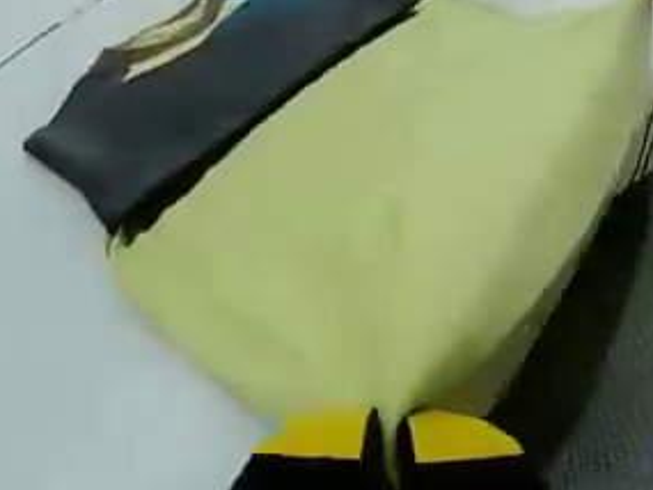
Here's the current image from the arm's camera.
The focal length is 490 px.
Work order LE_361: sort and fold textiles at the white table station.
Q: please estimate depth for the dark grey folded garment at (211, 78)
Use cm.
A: About 33.9 centimeters.
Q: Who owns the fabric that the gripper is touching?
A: I can't tell who owns it from the photo.
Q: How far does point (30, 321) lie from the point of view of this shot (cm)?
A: 25.0 centimeters, roughly.
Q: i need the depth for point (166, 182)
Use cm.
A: It's 28.4 centimeters away.
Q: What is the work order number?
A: The work order number is LE_361.
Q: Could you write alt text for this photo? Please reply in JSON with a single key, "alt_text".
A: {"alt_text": "A gripper pinching a pale yellow-green cloth on a white surface, with a dark folded fabric item beside it."}
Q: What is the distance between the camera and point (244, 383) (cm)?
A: Depth: 21.5 centimeters.
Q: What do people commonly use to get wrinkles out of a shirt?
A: An iron or a steamer
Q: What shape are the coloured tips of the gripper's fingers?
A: They have rounded, curved outer edges, a bit like half of a dome each.
